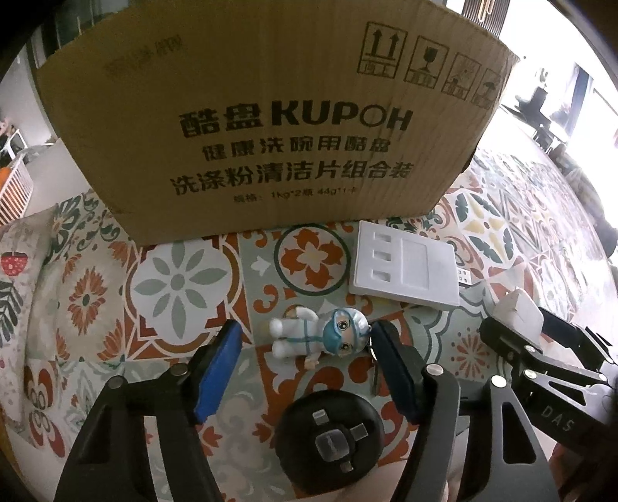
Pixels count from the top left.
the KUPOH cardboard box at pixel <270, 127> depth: 0.089 m
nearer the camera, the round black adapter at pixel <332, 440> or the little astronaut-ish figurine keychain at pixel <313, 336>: the round black adapter
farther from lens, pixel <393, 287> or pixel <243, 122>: pixel <393, 287>
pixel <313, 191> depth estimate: 0.132 m
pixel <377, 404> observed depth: 0.115 m
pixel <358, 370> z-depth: 0.125 m
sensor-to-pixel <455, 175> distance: 0.132 m
